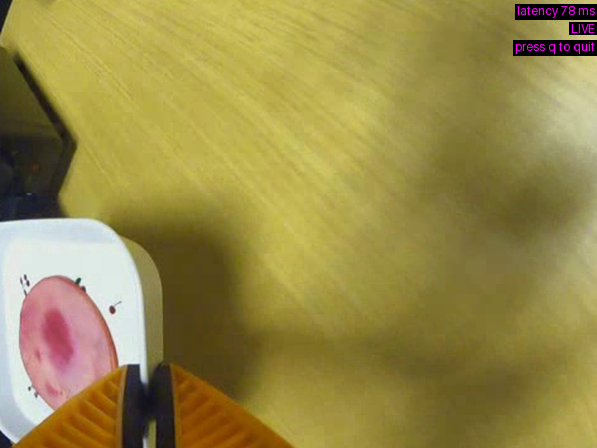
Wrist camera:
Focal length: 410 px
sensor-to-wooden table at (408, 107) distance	18.6 cm
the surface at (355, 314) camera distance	21.4 cm
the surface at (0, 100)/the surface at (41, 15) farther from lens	the surface at (41, 15)
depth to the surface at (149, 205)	27.1 cm
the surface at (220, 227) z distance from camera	24.6 cm
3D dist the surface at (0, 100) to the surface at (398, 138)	32.1 cm
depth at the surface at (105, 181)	29.0 cm
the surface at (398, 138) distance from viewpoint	19.1 cm
